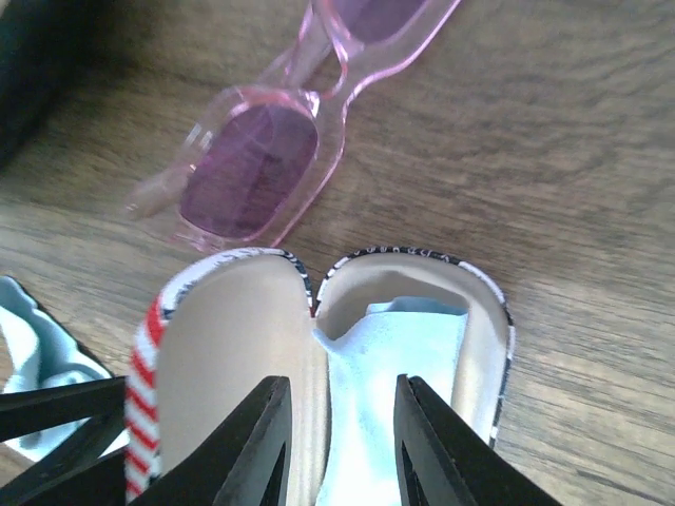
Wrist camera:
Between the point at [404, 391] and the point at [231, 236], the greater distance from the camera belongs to the point at [231, 236].
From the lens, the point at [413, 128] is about 12.9 centimetres away.
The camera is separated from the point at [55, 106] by 17.8 centimetres.
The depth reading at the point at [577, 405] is 12.7 centimetres.
